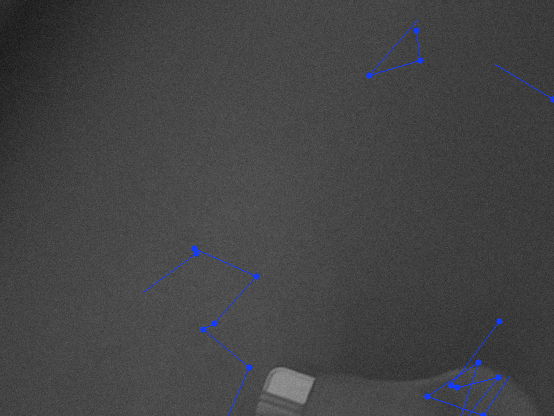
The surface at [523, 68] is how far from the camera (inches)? That's 20.4 in.
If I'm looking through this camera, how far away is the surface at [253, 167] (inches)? 19.2 in.
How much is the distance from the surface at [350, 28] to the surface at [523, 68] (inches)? Around 5.8 in, point to point.
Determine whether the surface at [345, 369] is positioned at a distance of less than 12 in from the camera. No
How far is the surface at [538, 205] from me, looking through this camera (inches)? Maybe 19.0 in.
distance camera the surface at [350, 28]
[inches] Somewhere near 20.8 in.
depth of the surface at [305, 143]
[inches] Estimated at 19.5 in.
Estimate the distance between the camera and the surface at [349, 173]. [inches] The depth is 19.2 in.
